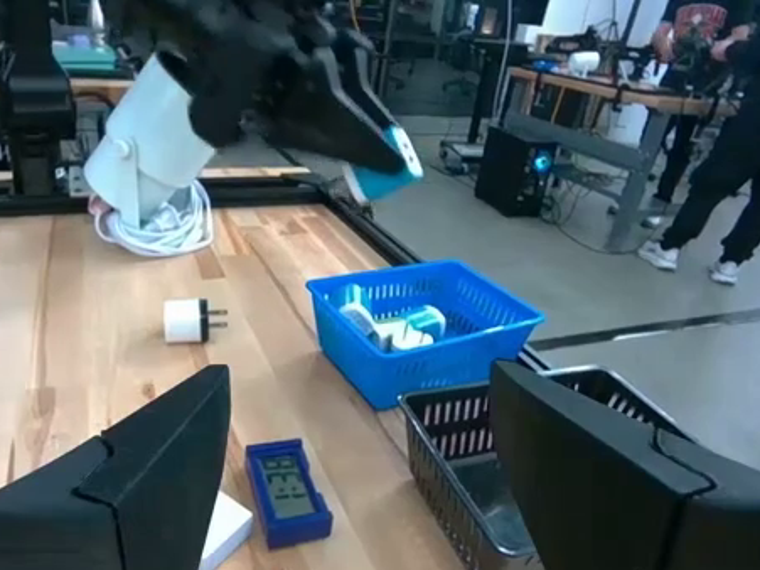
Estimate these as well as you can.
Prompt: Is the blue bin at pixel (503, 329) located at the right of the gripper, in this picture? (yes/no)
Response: yes

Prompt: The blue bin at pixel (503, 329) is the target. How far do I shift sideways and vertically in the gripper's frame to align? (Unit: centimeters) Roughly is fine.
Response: right: 12 centimeters, down: 10 centimeters

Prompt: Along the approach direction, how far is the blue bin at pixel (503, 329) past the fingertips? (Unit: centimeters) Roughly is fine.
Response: around 26 centimeters

